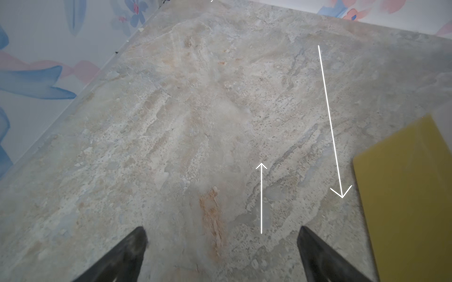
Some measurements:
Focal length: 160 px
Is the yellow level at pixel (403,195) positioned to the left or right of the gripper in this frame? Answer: Right.
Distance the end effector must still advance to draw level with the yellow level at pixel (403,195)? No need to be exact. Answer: 1 inch.
